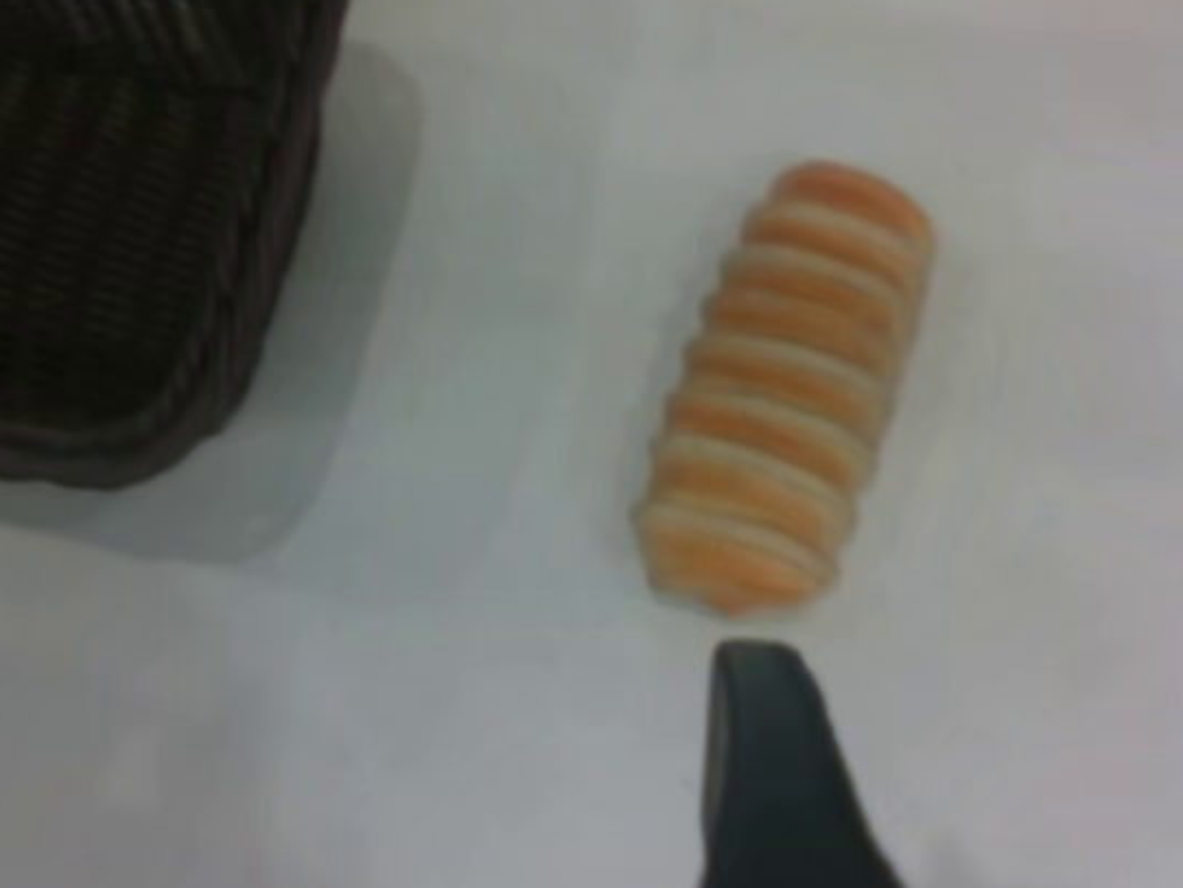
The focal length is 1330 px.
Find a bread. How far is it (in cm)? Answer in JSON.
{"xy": [786, 388], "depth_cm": 39.0}
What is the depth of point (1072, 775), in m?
0.383
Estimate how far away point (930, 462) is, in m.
0.421
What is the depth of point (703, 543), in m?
0.385
